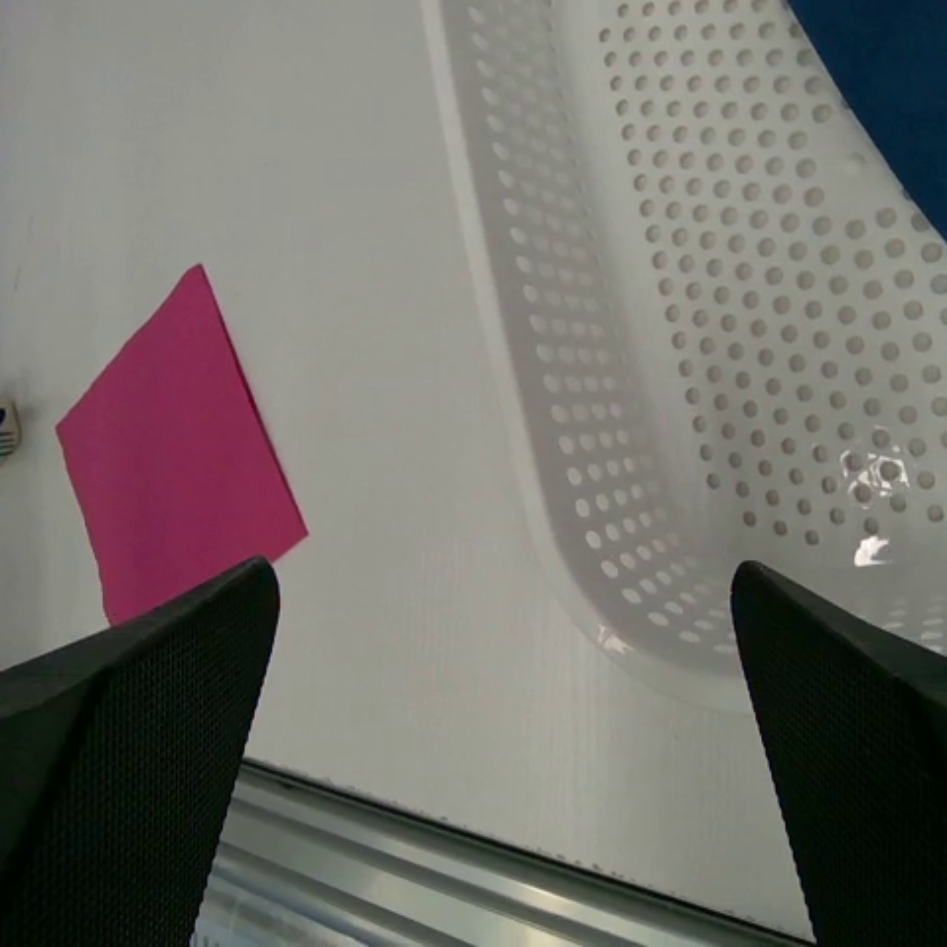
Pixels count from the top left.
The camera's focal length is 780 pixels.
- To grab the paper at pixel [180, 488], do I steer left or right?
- left
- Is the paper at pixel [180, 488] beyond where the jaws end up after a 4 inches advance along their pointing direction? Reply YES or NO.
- YES
